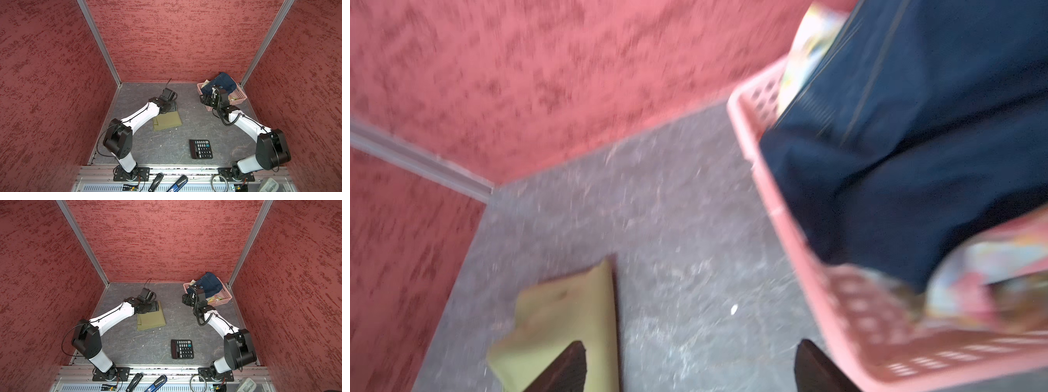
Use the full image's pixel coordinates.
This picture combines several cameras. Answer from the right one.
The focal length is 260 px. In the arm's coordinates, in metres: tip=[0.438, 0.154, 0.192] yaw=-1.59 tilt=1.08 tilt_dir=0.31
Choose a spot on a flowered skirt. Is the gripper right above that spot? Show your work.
Flowered skirt: at (983, 271)
Spot straight below the gripper: (792, 366)
Offset right in the image ≈ 0.125 m
Offset up in the image ≈ 0.043 m
Image right, in the arm's axes = (cos(yaw), sin(yaw)) = (cos(-1.59), sin(-1.59)) = (-0.019, -1.000)
Image up, in the arm's axes = (-sin(yaw), cos(yaw)) = (1.000, -0.019)
Move = offset right * image right + offset up * image up = 0.125 * (-0.019, -1.000) + 0.043 * (1.000, -0.019) = (0.041, -0.126) m
Target = tip + move = (0.438, 0.154) + (0.041, -0.126) = (0.479, 0.028) m
Length of the move = sqrt(0.041^2 + (-0.126)^2) = 0.133 m
Lined up (within 0.02 m)? 0.133 >= 0.02, so no
